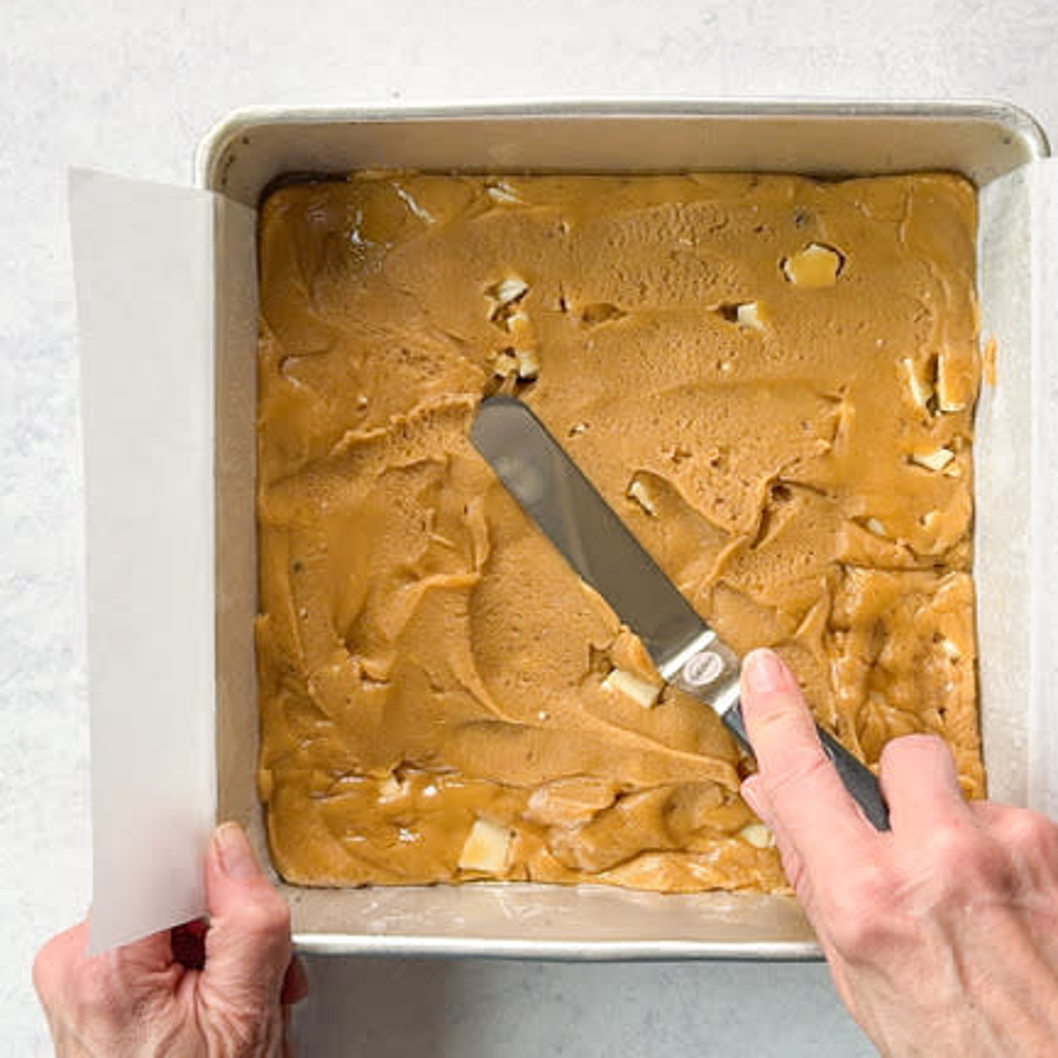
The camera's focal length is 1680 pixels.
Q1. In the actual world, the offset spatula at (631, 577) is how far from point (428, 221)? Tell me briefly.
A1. Approximately 112 millimeters.

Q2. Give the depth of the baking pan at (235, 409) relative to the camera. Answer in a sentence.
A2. That's 439 millimeters.

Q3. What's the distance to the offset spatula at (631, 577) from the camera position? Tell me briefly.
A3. Roughly 457 millimeters from the viewpoint.

